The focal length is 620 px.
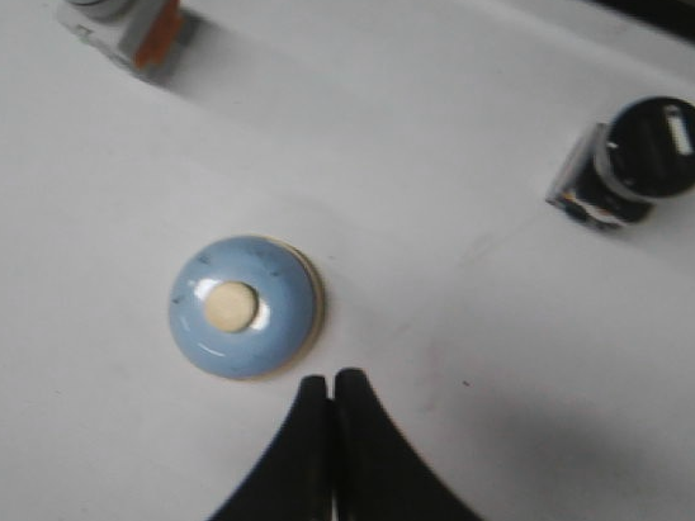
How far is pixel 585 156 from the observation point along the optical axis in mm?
234

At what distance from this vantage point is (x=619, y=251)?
0.879ft

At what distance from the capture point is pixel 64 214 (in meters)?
0.279

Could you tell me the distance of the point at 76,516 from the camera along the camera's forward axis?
0.869ft

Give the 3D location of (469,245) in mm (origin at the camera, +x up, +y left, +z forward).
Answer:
(7, -52, 270)

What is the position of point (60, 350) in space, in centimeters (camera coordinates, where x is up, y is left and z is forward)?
(-3.9, 12.5, 27.1)

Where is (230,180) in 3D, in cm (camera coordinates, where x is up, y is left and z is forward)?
(3.6, 5.2, 27.5)

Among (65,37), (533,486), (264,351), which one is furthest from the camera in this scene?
(65,37)

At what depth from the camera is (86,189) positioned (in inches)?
11.00

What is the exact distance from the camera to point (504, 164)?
272 mm

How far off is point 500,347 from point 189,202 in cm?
14.9

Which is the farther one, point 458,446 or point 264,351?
point 458,446

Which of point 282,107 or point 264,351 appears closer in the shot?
point 264,351

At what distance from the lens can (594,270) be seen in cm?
26.8

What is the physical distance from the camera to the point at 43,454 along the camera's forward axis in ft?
0.877

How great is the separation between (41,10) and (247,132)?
0.114 m

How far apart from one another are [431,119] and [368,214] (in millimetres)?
50

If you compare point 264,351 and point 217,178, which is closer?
point 264,351

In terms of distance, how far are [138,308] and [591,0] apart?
0.239 meters

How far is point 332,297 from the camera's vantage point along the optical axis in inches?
10.63

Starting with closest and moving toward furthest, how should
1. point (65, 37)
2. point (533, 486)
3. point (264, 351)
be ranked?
point (264, 351) → point (533, 486) → point (65, 37)

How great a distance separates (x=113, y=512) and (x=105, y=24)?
0.198m

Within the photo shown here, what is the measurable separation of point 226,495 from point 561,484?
0.138 meters
